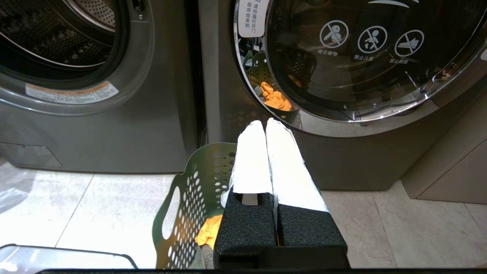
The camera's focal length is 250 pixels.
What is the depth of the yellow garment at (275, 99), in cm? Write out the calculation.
Actual span ≈ 8.5 cm
Edges: (261, 90), (290, 110)
Span in the image = √((290 - 261)² + (110 - 90)²) = 35 px
Distance from the camera = focal length · actual span / span in the image = 250 · 8.5 / 35 = 60.7 cm
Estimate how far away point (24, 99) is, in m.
0.644
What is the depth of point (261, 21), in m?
0.448
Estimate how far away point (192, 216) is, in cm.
61.6
